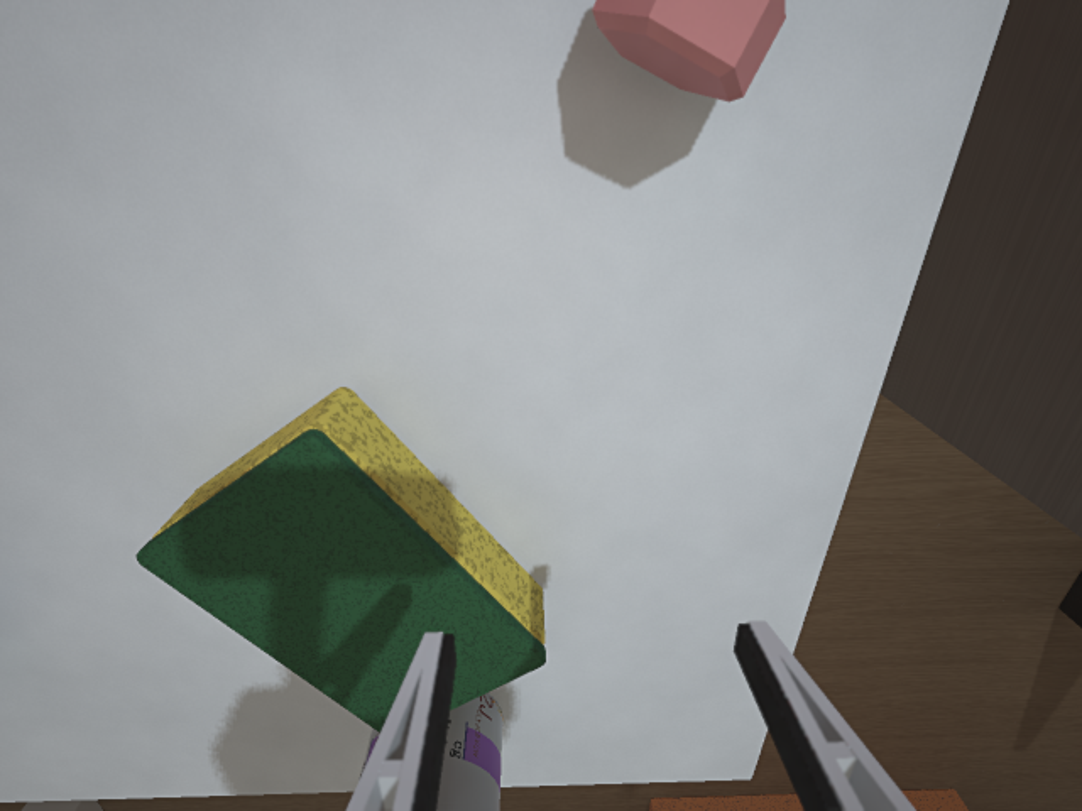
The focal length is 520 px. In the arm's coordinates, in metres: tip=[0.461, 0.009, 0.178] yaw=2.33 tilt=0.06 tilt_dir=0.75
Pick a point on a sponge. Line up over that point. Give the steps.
Sponge: at (350, 563)
Going straight down, the gripper lands at: (562, 410)
Offset right in the image: about -0.061 m
Offset up in the image: about -0.030 m
Image right, in the arm's axes = (cos(yaw), sin(yaw)) = (cos(2.33), sin(2.33)) = (-0.688, 0.725)
Image up, in the arm's axes = (-sin(yaw), cos(yaw)) = (-0.725, -0.688)
Move = offset right * image right + offset up * image up = -0.061 * (-0.688, 0.725) + (-0.030) * (-0.725, -0.688) = (0.064, -0.024) m
New position = tip + move = (0.461, 0.009) + (0.064, -0.024) = (0.525, -0.015) m
Distance to move = sqrt(0.064^2 + (-0.024)^2) = 0.068 m
Lined up already (within 0.02 m)? 0.068 >= 0.02, so no
